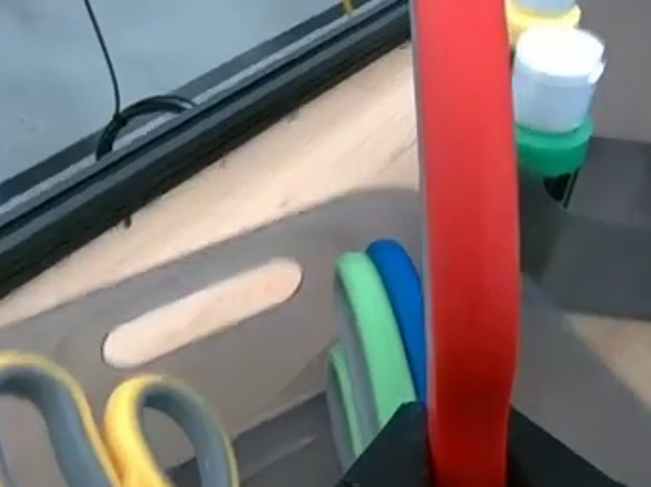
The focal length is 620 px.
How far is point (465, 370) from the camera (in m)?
0.071
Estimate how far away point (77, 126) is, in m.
1.673
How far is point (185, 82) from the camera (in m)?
1.820
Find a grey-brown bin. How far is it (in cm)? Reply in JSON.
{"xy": [164, 330], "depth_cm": 17.7}
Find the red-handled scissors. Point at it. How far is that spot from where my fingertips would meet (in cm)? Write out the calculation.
Where the fingertips would meet: at (452, 424), depth ~ 11.0 cm
Red-handled scissors: at (461, 253), depth ~ 6.7 cm
Forward = object depth - fingertip depth = 6.7 - 11.0 = -4.3 cm
Right of the fingertips ~ -0.3 cm
Down from the fingertips ~ -2.6 cm
Total distance = sqrt(forward**2 + right**2 + down**2) = sqrt((-4.3)**2 + (-0.3)**2 + (-2.6)**2) = 5.0 cm
